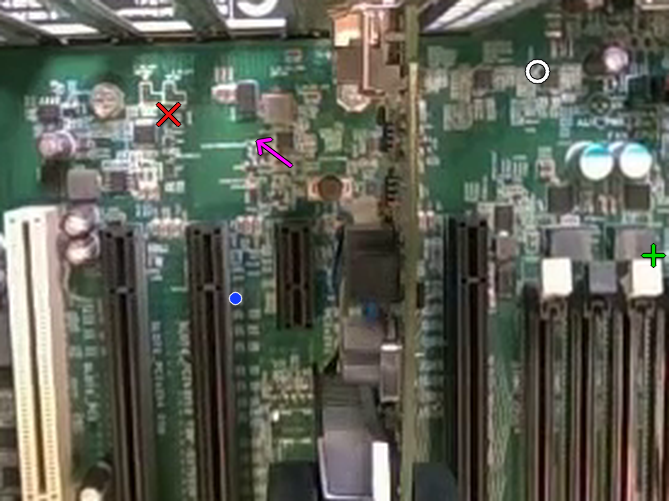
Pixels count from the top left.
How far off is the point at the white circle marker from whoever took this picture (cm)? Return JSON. {"estimate_cm": 22.8}
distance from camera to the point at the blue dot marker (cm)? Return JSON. {"estimate_cm": 23.1}
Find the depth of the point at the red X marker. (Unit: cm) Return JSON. {"estimate_cm": 22.5}
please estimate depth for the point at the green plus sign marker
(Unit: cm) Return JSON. {"estimate_cm": 23.0}
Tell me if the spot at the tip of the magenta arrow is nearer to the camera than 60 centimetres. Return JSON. {"estimate": true}
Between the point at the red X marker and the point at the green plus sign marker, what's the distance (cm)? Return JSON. {"estimate_cm": 12.0}
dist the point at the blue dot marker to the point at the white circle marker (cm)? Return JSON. {"estimate_cm": 9.0}
